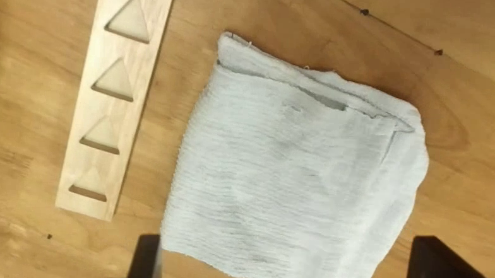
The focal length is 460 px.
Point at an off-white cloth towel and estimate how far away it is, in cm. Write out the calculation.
Location: (302, 166)
Edges: (183, 136), (406, 220)
Apparent span = √((406 - 183)² + (220 - 136)²) = 238 px
Physical span ≈ 21.7 cm
Distance from the camera = focal length × physical span / apparent span = 460 × 21.7 / 238 = 41.9 cm
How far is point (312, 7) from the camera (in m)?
0.35
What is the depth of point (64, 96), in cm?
39.1
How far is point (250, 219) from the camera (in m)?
0.43
